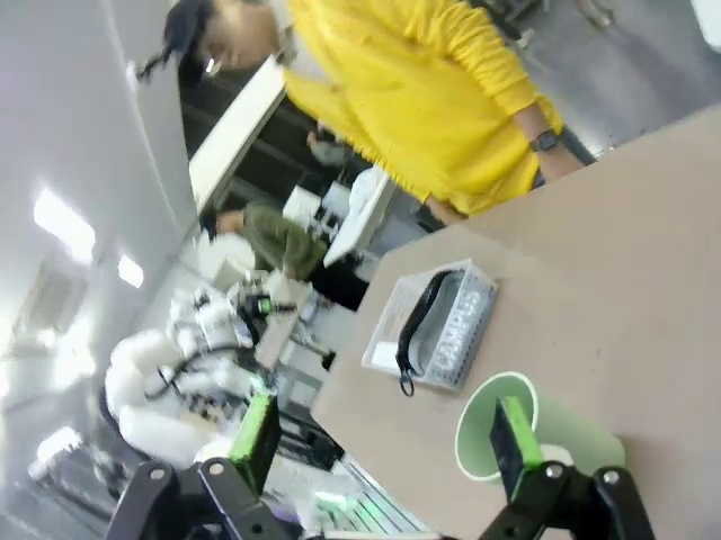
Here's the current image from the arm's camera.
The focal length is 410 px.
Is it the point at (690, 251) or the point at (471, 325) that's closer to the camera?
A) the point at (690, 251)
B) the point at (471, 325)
A)
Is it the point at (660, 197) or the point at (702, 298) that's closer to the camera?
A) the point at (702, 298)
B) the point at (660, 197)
A)
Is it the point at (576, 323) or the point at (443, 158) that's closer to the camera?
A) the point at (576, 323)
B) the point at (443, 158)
A)
